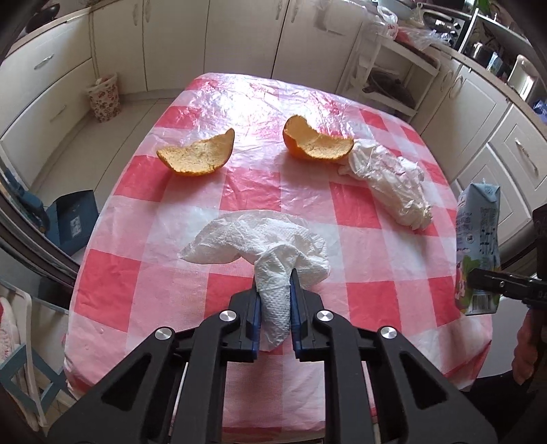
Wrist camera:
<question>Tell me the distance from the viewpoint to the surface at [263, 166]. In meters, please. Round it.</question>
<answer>0.21</answer>
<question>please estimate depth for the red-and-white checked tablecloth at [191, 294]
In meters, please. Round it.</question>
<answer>0.13</answer>
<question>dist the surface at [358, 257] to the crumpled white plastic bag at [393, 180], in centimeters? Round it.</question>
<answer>10</answer>
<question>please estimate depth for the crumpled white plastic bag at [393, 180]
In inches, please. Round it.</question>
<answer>8</answer>
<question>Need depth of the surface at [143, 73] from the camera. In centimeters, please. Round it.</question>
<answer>80</answer>
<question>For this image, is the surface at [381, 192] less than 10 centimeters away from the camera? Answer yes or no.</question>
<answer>no</answer>
